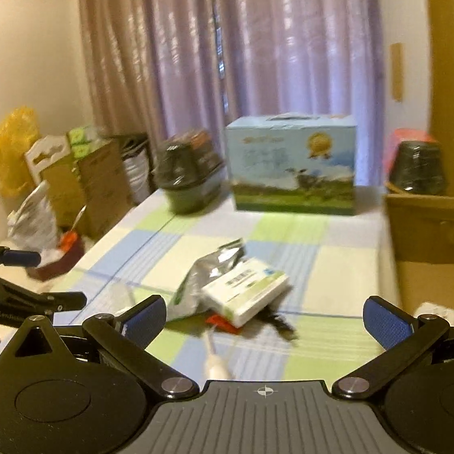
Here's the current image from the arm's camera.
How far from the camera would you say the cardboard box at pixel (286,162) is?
Maybe 62.4 cm.

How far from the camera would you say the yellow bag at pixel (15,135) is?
Maybe 113.8 cm.

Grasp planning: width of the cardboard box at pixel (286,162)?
Something like 27.3 cm.

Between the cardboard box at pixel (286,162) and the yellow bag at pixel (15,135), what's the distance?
Looks like 148.8 cm.

